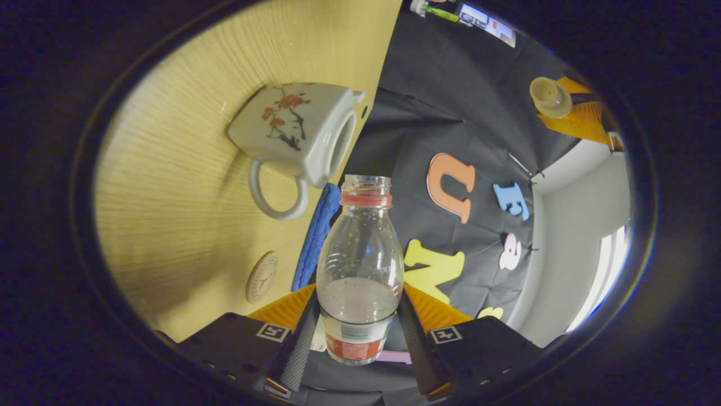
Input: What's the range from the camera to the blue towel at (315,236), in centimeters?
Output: Depth: 42.6 centimeters.
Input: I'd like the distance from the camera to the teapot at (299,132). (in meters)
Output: Estimated at 0.070 meters.
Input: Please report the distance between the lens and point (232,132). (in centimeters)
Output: 7.5 centimeters from the camera.
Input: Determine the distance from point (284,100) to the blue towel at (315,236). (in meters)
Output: That's roughly 0.388 meters.
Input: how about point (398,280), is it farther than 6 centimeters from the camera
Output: Yes.
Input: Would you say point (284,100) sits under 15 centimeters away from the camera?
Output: Yes.
